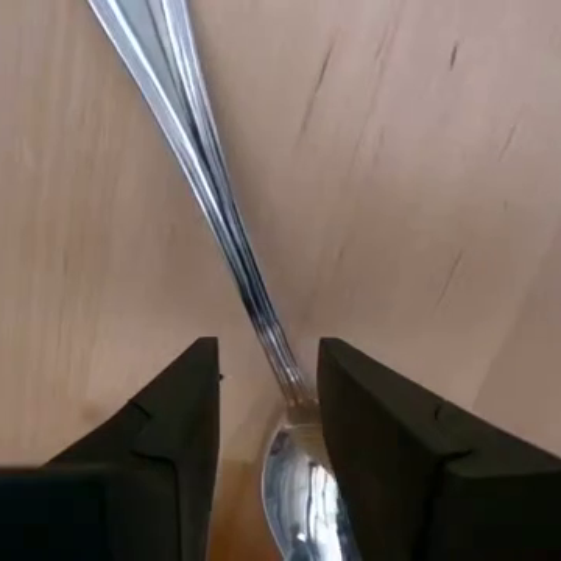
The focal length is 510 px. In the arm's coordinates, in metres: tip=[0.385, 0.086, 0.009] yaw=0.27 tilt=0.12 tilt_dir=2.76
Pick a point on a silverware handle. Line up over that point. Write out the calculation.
Silverware handle: pixel (148, 24)
Where the gripper would land: (270, 343)
Gap right in the picture ≈ -0.026 m
Gap up in the picture ≈ 0.070 m
Picture right, in the arm's axes = (cos(yaw), sin(yaw)) = (cos(0.27), sin(0.27)) = (0.964, 0.267)
Picture up, in the arm's axes = (-sin(yaw), cos(yaw)) = (-0.267, 0.964)
Move = gap right · picture right + gap up · picture up = -0.026 · (0.964, 0.267) + 0.070 · (-0.267, 0.964) = (-0.044, 0.061) m
New position = tip + move = (0.385, 0.086) + (-0.044, 0.061) = (0.341, 0.147) m
Length of the move = √((-0.044)² + 0.061²) = 0.075 m
Already lined up (within 0.02 m)? 0.075 ≥ 0.02, so no
